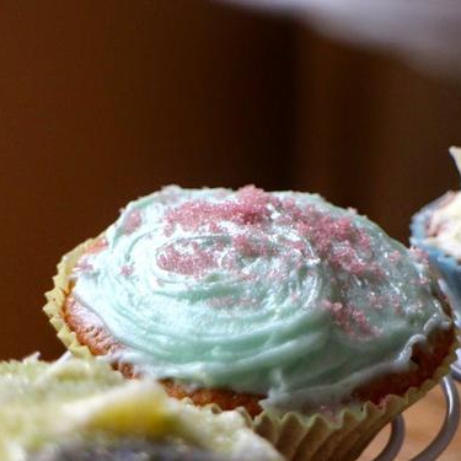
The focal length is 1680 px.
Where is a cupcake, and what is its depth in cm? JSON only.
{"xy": [260, 315], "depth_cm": 28.4}
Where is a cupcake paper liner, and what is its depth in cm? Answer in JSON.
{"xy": [288, 428], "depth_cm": 27.9}
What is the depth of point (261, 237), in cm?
29.9
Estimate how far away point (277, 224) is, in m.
0.305
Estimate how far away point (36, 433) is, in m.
0.237
